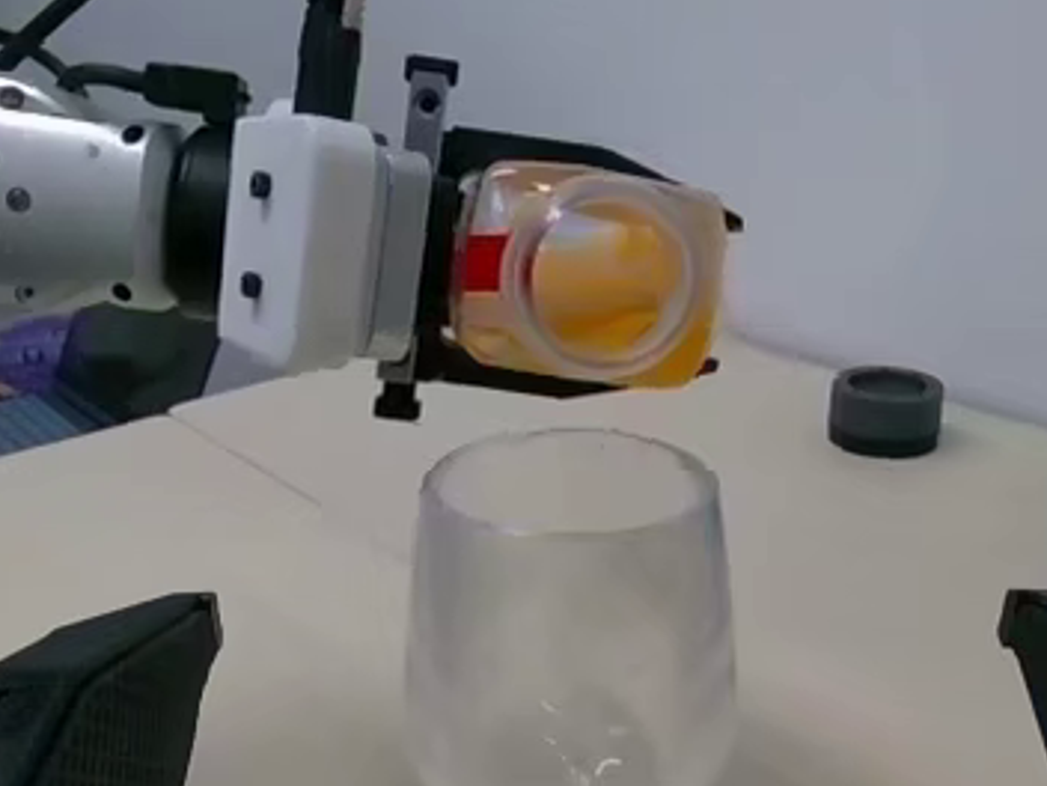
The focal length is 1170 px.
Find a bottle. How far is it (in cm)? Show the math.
Position in the image: (584, 278)
Endpoints: (456, 256), (719, 291)
Size in the image = √((719 − 456)² + (291 − 256)²) = 265 px
Real size ≈ 5.7 cm
Depth = focal length × real size / size in the image = 1170 × 5.7 / 265 = 25.2 cm
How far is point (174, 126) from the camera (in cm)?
27.7
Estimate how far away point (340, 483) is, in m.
0.63
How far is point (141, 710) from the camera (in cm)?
8.3
